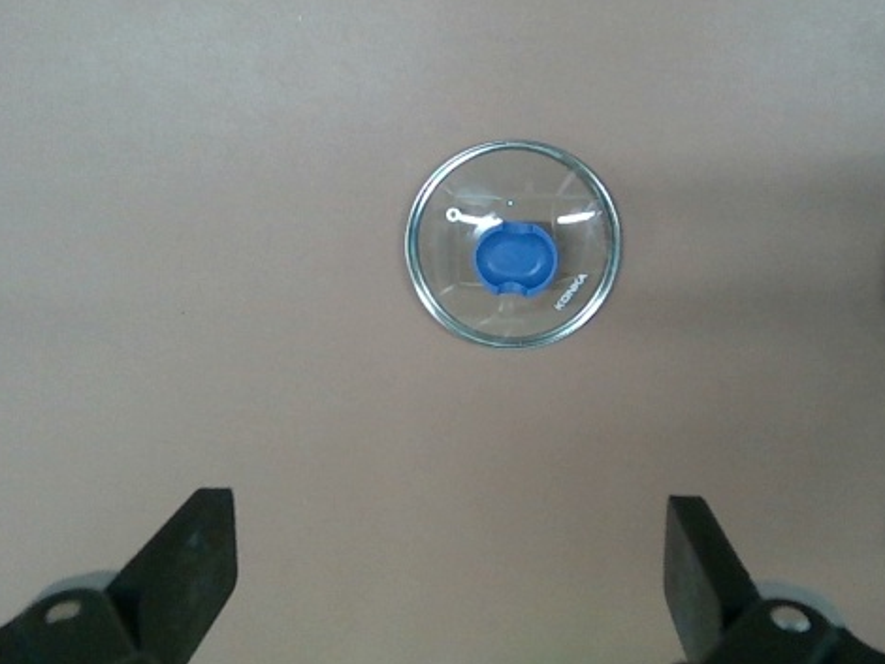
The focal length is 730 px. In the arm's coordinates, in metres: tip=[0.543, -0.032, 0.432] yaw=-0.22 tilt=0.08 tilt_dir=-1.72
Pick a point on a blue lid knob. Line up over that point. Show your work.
Blue lid knob: pixel (514, 252)
Going straight down, the gripper lands at: (480, 262)
Offset right in the picture ~ 0.025 m
Offset up in the picture ~ 0.008 m
Picture right, in the arm's axes = (cos(yaw), sin(yaw)) = (cos(-0.22), sin(-0.22)) = (0.976, -0.218)
Picture up, in the arm's axes = (-sin(yaw), cos(yaw)) = (0.218, 0.976)
Move = offset right * picture right + offset up * picture up = 0.025 * (0.976, -0.218) + 0.008 * (0.218, 0.976) = (0.026, 0.002) m
Goal = tip + move = (0.543, -0.032) + (0.026, 0.002) = (0.569, -0.030) m
Length of the move = sqrt(0.026**2 + 0.002**2) = 0.026 m
Lined up before the move (within 0.02 m)? 0.026 >= 0.02, so no
